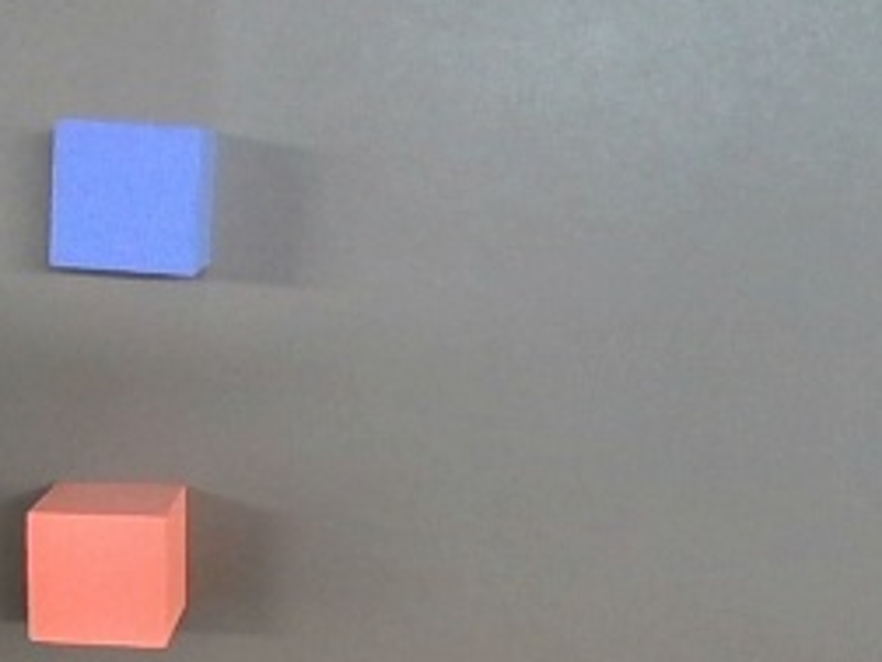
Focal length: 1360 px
If the hand sits mid-frame, which side of it, left or right, has less room to spare because of the orange block near <103, 537>?
Answer: Left
Reading the image from its top edge downward, does the orange block near <103, 537> come after the blue block near <134, 187>?
Answer: Yes
